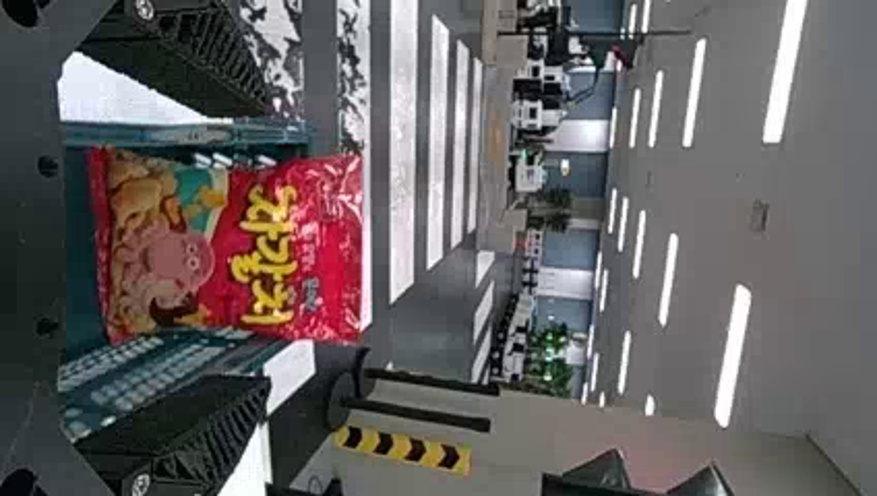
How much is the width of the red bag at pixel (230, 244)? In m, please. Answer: Best guess: 0.140 m.
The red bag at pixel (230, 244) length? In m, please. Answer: About 0.224 m.
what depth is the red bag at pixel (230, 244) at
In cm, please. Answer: About 37.8 cm.
